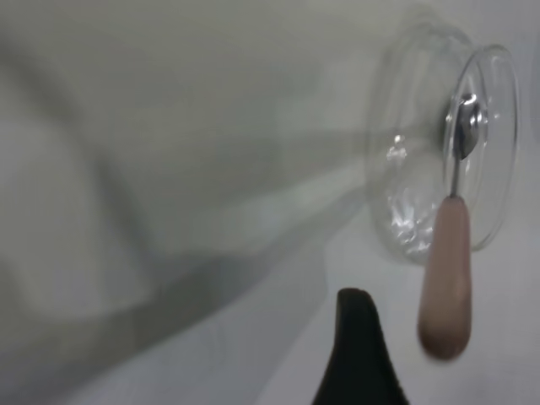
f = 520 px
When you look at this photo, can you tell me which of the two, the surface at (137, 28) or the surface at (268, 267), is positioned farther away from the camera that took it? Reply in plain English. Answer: The surface at (268, 267) is deeper.
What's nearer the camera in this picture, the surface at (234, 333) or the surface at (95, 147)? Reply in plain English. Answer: the surface at (95, 147)
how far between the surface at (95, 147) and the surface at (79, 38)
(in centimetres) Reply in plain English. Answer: 2.1 centimetres or so.
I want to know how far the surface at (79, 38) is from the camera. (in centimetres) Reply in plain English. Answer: It's about 9.8 centimetres away.
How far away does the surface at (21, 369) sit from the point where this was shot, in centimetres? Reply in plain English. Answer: The camera is 9.6 centimetres from the surface at (21, 369).
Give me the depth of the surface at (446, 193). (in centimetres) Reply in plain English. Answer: The camera is 23.4 centimetres from the surface at (446, 193).
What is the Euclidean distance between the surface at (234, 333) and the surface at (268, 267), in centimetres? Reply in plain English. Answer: Just about 2.1 centimetres.
